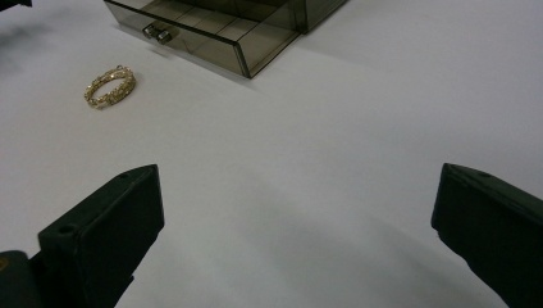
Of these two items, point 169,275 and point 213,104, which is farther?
point 213,104

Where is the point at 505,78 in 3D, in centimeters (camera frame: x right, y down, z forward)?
(13.8, -4.4, 16.2)

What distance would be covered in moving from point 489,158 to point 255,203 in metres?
0.116

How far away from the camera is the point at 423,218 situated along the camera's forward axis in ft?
0.397

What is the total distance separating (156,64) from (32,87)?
133 mm

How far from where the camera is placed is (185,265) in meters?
0.129

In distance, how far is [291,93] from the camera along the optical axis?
191mm

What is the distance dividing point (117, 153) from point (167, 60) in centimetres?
10.7

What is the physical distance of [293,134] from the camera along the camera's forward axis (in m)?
0.167

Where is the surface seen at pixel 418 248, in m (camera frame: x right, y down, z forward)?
(0.061, 0.039, 0.114)

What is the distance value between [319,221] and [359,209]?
0.063 ft

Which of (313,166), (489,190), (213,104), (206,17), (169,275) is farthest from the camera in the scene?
(206,17)

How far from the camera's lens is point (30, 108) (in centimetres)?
24.8

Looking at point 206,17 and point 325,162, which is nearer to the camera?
point 325,162

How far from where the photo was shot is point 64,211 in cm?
16.3

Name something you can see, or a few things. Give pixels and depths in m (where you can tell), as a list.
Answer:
- bracelet [110,85]
- drawer knob [154,32]: 0.256 m

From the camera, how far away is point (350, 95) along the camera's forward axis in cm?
17.8

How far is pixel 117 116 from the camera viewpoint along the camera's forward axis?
214 mm
